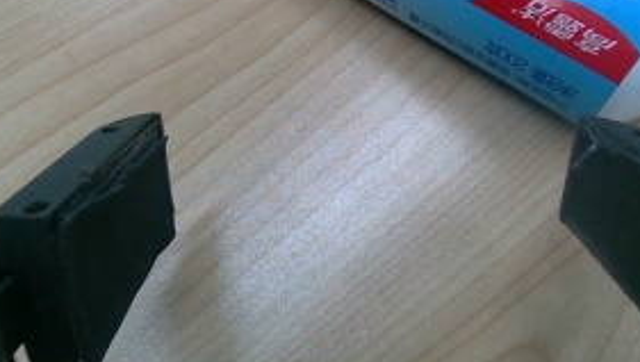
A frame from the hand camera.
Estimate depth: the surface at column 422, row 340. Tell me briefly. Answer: About 110 mm from the camera.
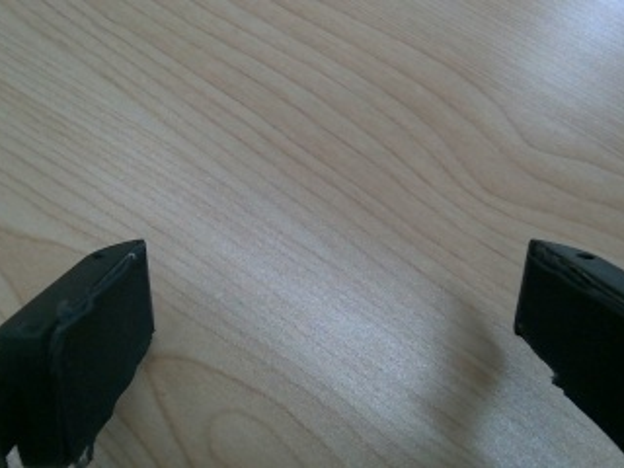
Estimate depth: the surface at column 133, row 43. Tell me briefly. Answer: About 141 mm from the camera.
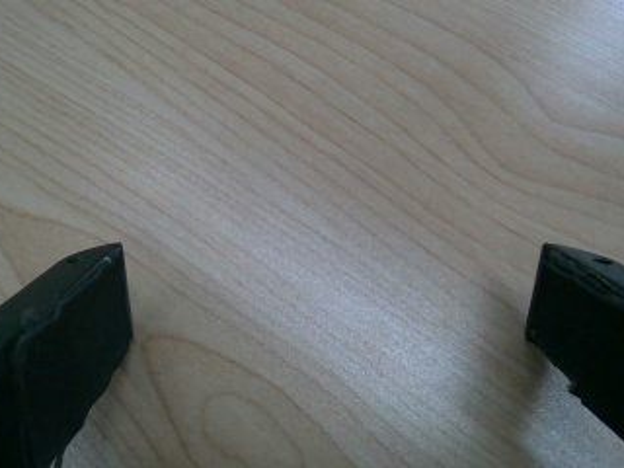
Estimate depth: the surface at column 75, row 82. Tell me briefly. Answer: About 127 mm from the camera.
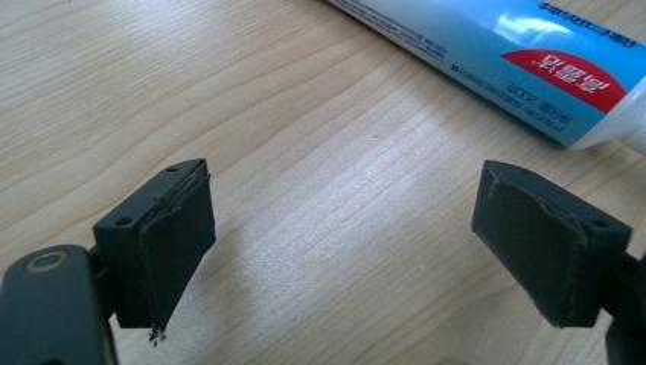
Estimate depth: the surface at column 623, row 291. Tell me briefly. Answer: About 61 mm from the camera.
